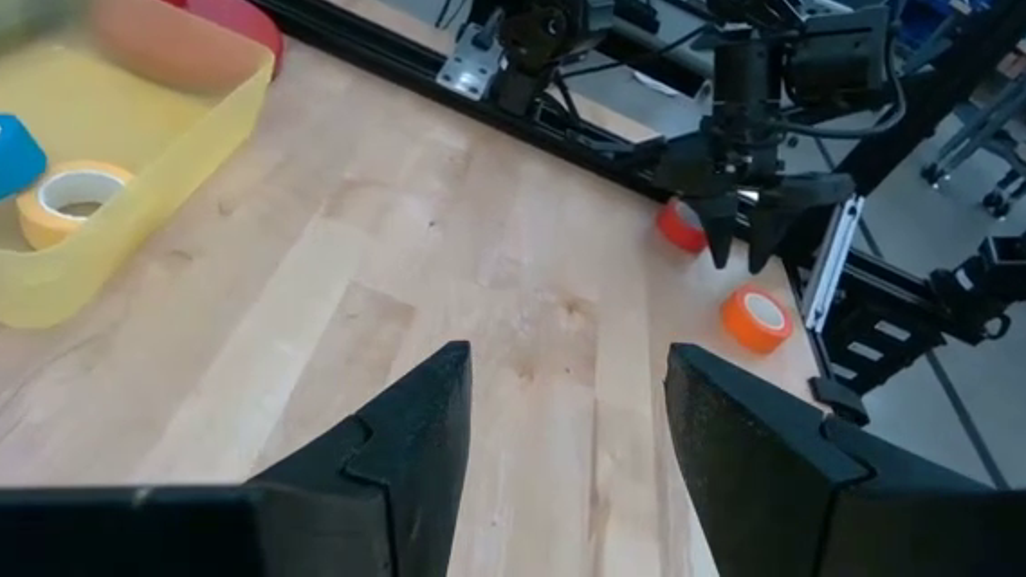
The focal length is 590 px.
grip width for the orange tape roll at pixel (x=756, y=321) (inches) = 2.4
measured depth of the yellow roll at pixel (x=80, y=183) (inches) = 13.4
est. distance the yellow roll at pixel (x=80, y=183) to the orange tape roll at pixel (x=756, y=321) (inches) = 20.4
